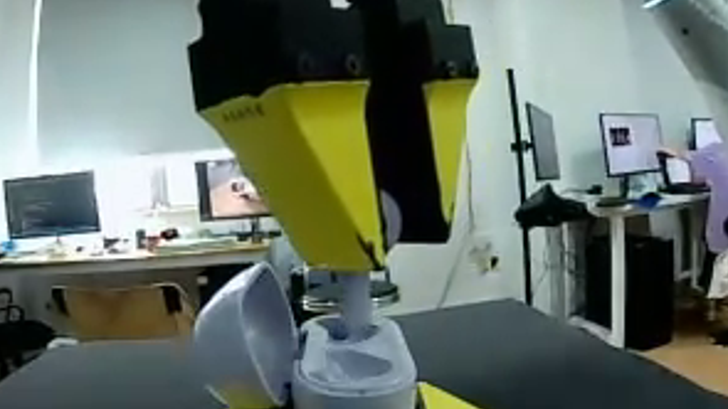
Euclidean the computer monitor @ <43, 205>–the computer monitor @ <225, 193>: 40.8 in.
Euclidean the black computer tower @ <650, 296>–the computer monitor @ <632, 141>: 34.2 in.
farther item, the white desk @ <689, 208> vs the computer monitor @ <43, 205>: The white desk.
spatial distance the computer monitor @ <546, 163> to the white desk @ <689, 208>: 53.9 in.
